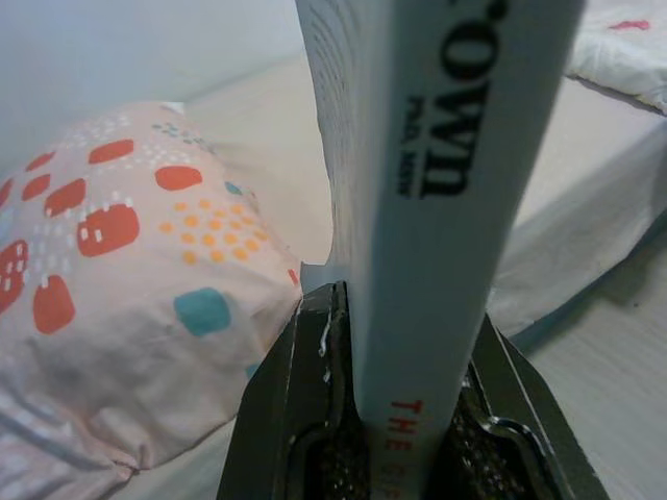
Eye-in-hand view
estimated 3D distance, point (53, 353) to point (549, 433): 510 mm
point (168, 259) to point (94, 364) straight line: 136 mm
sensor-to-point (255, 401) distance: 64 mm
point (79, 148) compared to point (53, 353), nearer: point (53, 353)
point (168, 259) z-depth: 460 mm
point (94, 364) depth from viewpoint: 454 mm
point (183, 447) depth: 491 mm
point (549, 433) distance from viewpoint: 59 mm
